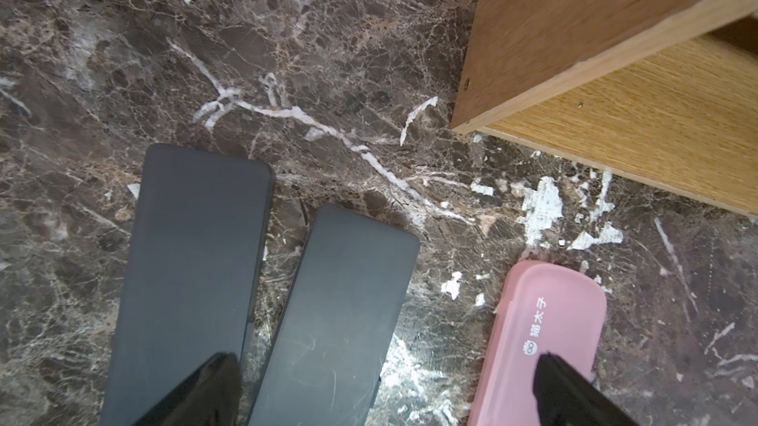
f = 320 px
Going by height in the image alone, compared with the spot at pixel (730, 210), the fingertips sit lower.
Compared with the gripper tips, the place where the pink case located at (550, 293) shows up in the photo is higher.
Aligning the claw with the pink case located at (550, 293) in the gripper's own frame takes 0.11 m to the right and 0.07 m down.
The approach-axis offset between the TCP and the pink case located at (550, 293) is 0.10 m.
